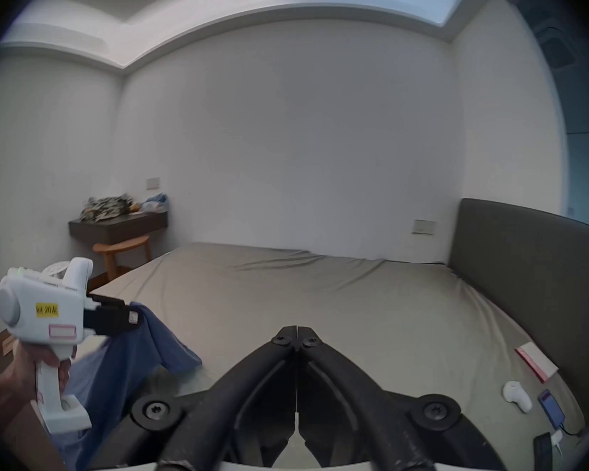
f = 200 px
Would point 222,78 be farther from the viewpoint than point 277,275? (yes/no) yes
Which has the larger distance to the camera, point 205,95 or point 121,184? point 121,184
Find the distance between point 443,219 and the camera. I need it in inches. 46.2
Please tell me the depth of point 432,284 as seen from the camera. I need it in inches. 36.5
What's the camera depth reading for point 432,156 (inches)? 43.2
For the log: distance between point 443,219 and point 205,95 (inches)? 79.3
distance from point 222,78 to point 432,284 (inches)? 79.3
